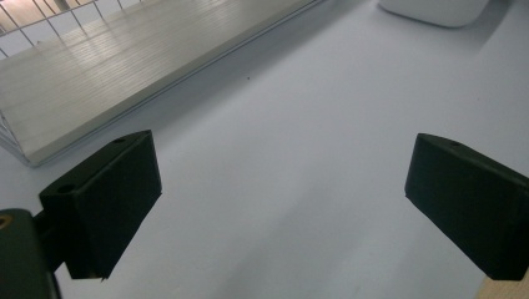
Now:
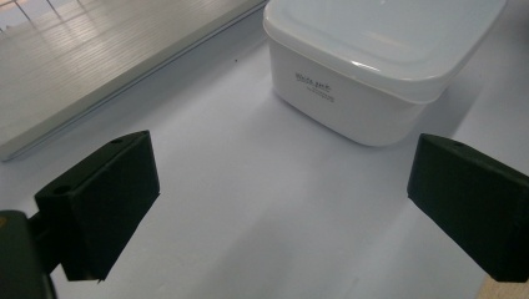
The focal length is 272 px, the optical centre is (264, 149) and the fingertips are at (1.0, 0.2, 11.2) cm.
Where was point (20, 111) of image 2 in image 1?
[50, 121]
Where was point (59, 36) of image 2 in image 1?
[85, 52]
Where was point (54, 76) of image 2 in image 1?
[80, 90]
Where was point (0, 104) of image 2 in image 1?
[32, 114]
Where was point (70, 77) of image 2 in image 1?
[95, 91]
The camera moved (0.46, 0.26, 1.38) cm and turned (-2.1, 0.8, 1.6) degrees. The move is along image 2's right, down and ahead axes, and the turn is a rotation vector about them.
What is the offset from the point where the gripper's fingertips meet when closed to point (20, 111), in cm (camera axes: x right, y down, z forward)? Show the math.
In image 1: (50, 121)
Lens distortion: small
With the camera's turn undone = (50, 121) rotated by (2.1, -0.8, -1.6) degrees = (42, 117)
Disparity in x = 42 - 20 = 22 px
Pixels from centre = 42 - 264 = -222 px
Depth = (focal length * move right - pixels from centre * move ahead) / disparity = (272 * 0.46 - (-222) * 1.38) / 22 = (125.12 - (-306.36)) / 22 = 431.48 / 22 = 19.6 cm
Right of the camera ≈ -17.8 cm
Down from the camera ≈ -2.8 cm
From the fingertips = (right, down, depth) - fingertips = (-17.8, -2.8, 19.6) - (1.0, 0.2, 11.2) = (-18.8, -3.0, 8.4) cm
If I closed now, would that point be between the fingertips? no
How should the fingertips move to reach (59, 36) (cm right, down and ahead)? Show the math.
In image 1: (85, 52)
Lens distortion: small
With the camera's turn undone = (85, 52) rotated by (2.1, -0.8, -1.6) degrees = (74, 45)
Disparity in x = 74 - 59 = 15 px
Pixels from centre = 74 - 264 = -190 px
Depth = (focal length * move right - pixels from centre * move ahead) / disparity = (272 * 0.46 - (-190) * 1.38) / 15 = (125.12 - (-262.2)) / 15 = 387.32 / 15 = 25.8 cm
Right of the camera ≈ -19.7 cm
Down from the camera ≈ -10.9 cm
From the fingertips = (right, down, depth) - fingertips = (-19.7, -10.9, 25.8) - (1.0, 0.2, 11.2) = (-20.7, -11.1, 14.6) cm
If I closed now, would that point be between the fingertips? no
